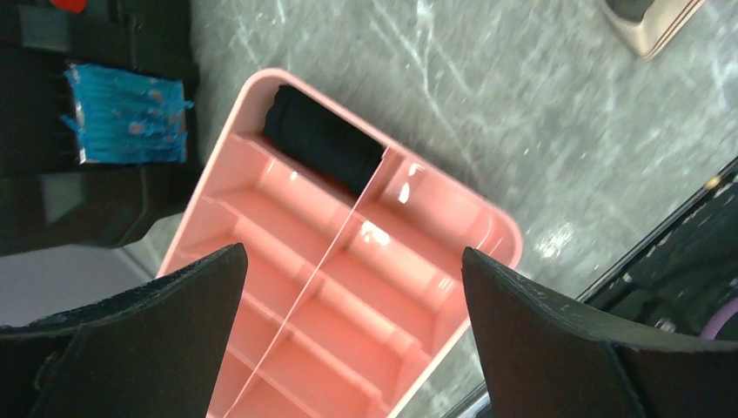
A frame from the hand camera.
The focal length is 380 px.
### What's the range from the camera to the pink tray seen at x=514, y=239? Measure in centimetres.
Approximately 24.9 centimetres.

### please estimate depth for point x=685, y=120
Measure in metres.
Approximately 0.284 metres.

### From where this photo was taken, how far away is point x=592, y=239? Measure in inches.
Approximately 12.4 inches.

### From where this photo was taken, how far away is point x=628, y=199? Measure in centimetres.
Approximately 30.3 centimetres.

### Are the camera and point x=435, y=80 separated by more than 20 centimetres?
Yes.

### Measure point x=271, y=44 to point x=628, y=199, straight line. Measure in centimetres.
Approximately 34.4 centimetres.

